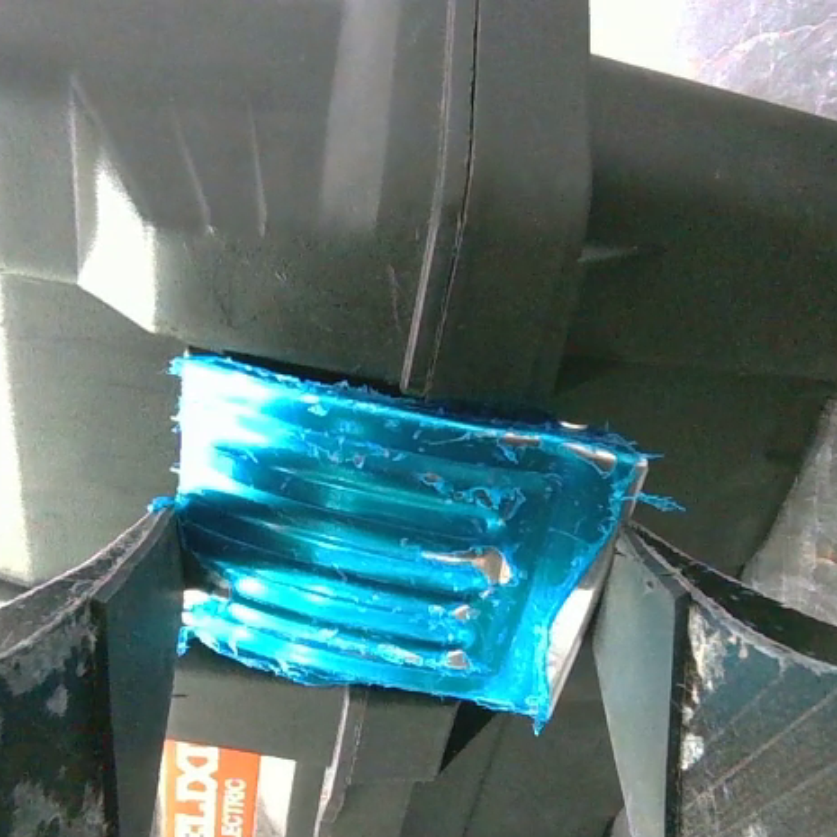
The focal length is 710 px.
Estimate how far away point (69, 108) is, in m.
0.11
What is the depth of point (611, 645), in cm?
11.9
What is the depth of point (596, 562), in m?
0.12
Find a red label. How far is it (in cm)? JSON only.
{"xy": [207, 782], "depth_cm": 18.5}
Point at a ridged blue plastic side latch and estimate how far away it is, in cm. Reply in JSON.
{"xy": [387, 540], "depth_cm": 12.5}
